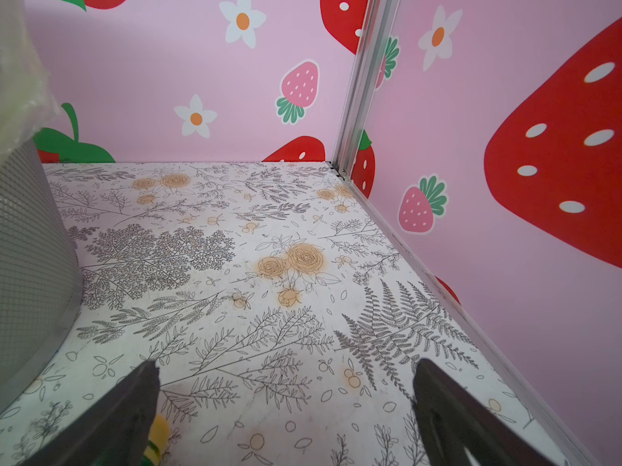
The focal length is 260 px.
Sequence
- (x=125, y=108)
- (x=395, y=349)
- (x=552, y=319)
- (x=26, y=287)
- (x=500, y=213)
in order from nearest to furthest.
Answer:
1. (x=26, y=287)
2. (x=395, y=349)
3. (x=552, y=319)
4. (x=500, y=213)
5. (x=125, y=108)

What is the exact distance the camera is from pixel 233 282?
0.247m

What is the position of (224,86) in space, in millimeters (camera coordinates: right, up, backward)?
(-137, 217, -395)

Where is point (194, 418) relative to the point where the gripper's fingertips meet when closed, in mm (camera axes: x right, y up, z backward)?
(-65, -62, -68)

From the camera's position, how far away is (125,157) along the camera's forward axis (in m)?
0.399

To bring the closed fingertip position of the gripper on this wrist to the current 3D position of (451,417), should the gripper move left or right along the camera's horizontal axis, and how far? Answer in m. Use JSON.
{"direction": "right", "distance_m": 0.049}

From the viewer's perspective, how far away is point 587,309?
0.231m

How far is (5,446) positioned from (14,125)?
166mm

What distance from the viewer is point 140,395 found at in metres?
0.079

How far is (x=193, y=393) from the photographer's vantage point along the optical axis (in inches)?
6.77

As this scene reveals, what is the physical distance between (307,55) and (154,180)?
0.983 feet

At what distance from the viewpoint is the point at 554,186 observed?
0.242 m

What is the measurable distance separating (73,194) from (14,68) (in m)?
0.271

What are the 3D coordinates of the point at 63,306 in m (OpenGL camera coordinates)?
(-0.181, -0.051, -0.176)

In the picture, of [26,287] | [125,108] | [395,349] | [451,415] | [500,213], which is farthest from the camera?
[125,108]

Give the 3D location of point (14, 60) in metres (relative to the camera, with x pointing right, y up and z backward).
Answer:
(-0.118, 0.064, -0.091)

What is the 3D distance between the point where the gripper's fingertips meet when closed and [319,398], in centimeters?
11.2

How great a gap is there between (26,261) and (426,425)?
0.700 ft

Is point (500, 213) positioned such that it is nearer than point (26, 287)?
No

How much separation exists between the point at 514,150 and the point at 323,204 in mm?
214

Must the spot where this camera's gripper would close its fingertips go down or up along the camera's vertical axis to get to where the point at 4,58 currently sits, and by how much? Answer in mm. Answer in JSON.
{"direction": "up", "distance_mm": 112}

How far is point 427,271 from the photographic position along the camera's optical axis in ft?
1.254

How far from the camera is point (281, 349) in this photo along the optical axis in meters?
0.209

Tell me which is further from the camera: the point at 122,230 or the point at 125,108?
the point at 125,108

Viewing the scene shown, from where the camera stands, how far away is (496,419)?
72 millimetres

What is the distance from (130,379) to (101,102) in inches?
16.79

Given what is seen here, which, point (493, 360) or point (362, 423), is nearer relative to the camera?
point (362, 423)
